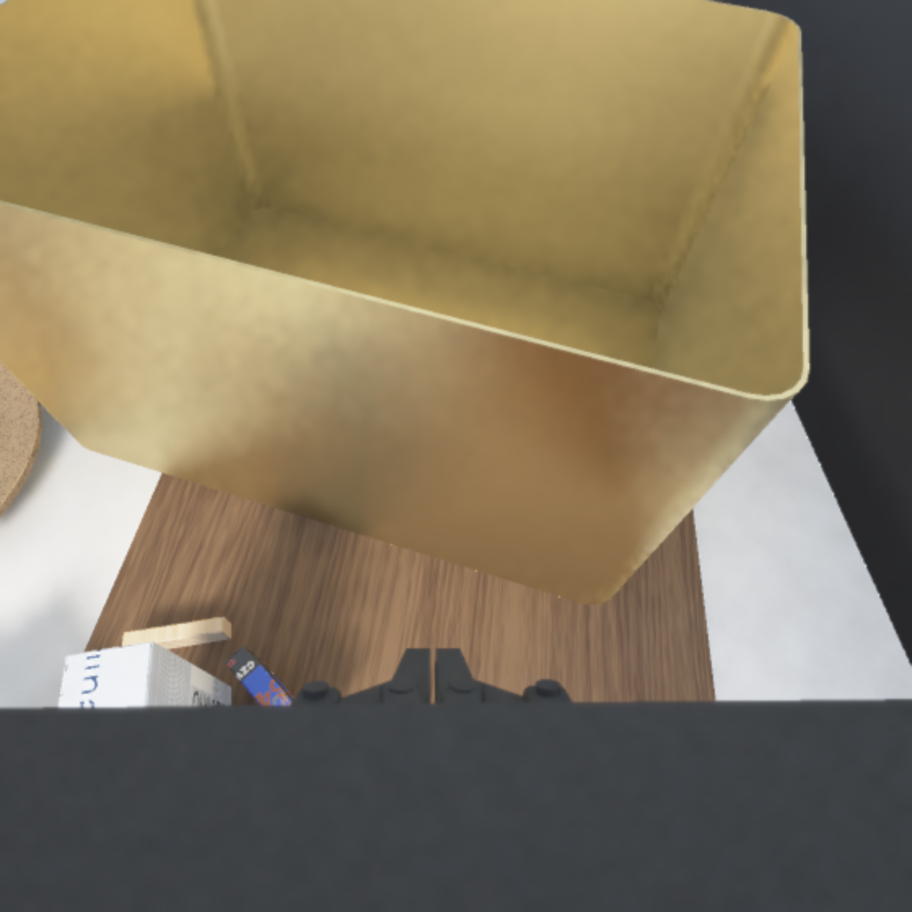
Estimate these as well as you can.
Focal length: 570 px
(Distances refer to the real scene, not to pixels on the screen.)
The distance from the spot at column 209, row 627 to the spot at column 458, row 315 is 292 mm.
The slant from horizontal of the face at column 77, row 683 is 0 deg.
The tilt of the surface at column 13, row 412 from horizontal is 17 deg.
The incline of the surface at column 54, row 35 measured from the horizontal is 90 deg.
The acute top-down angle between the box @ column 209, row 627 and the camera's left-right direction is 10 deg.
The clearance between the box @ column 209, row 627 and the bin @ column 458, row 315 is 76 mm.
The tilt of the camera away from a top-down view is 31 deg.
